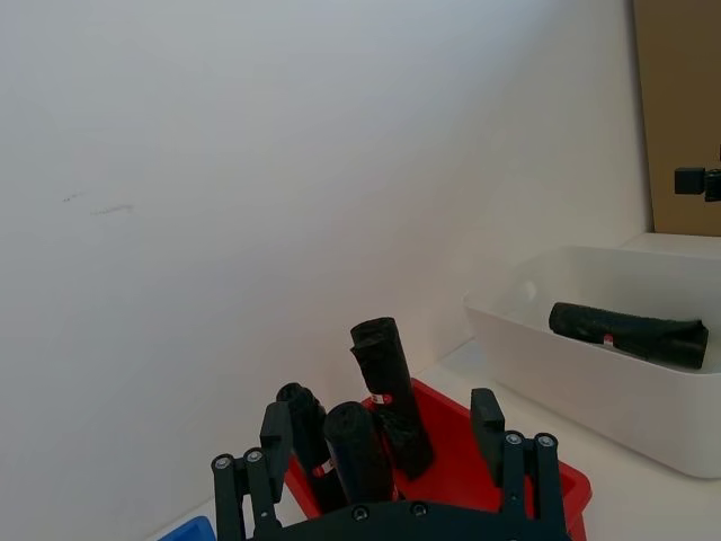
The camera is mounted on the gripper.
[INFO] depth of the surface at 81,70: 40.2 centimetres
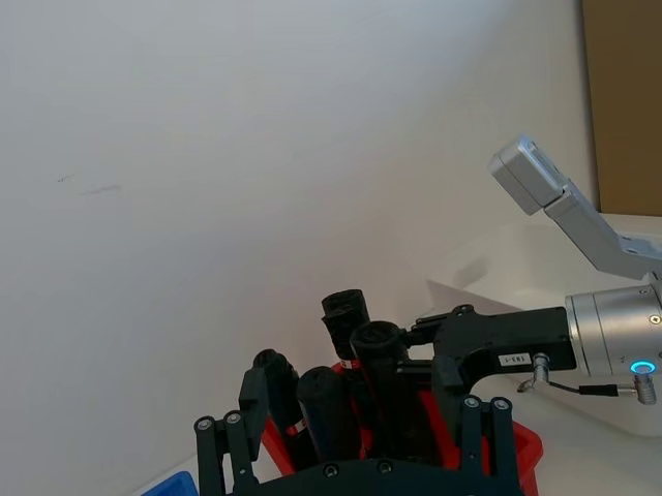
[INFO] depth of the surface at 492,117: 66.5 centimetres
